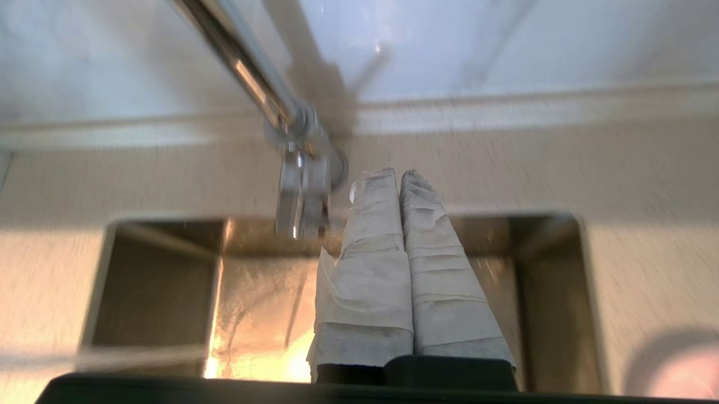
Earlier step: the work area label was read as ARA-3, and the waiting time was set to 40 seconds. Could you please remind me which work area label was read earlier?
The work area label read earlier was ARA-3.
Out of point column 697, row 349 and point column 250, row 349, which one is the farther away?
point column 250, row 349
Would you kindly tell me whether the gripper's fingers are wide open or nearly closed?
The gripper's fingers are nearly closed, with only a narrow gap towards the tips.
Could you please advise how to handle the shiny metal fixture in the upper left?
Please move it gently and avoid knocking it with the gripper, as its smooth surface could be slippery or get scratched.
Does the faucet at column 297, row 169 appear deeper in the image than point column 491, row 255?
No
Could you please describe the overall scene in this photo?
The view looks down on a rectangular metal sink set into a pale countertop, with a chrome faucet behind it and a glossy, light-coloured wall beyond. The gripper reaches over the sink, and warm light reflects off the basin. A blurry pinkish object is partly visible in the lower right corner.
